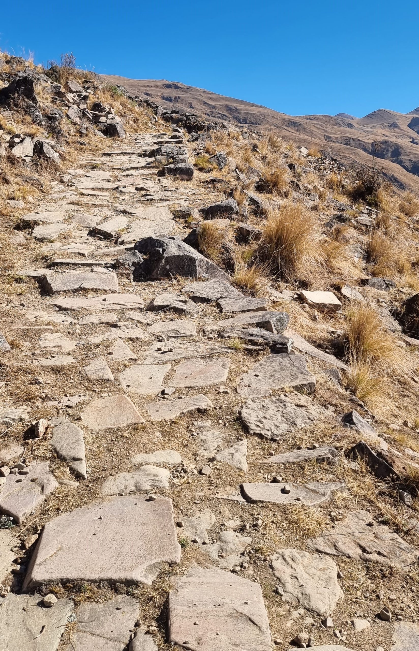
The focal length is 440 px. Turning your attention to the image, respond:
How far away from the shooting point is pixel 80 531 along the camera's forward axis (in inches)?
63.9

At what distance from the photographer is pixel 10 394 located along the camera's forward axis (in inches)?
93.0

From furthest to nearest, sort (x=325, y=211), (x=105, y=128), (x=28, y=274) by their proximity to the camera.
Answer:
(x=105, y=128), (x=325, y=211), (x=28, y=274)

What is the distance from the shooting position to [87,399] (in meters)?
2.43

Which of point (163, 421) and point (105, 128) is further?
point (105, 128)

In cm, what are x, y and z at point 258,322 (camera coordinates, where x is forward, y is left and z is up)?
(347, -39, 2)

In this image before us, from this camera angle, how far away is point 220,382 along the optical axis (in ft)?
8.98

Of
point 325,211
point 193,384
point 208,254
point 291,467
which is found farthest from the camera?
point 325,211

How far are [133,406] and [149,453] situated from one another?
37 centimetres

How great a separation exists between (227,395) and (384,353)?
1855mm

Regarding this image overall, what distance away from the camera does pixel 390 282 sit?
5.88 meters

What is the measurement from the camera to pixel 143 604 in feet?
4.56

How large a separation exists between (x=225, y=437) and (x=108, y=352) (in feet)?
3.55

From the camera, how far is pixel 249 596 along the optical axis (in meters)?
1.46

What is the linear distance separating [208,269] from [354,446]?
8.68ft

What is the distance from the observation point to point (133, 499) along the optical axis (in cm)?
181

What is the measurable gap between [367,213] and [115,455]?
25.2 ft

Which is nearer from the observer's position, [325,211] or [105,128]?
[325,211]

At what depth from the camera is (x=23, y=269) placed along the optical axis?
4168 mm

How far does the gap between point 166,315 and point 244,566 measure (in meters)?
2.28

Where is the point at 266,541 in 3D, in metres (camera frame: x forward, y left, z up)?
(1.71, -0.22, -0.84)

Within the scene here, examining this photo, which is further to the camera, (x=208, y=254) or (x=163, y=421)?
(x=208, y=254)

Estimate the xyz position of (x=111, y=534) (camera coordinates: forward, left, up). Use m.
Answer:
(1.61, 0.36, -0.77)
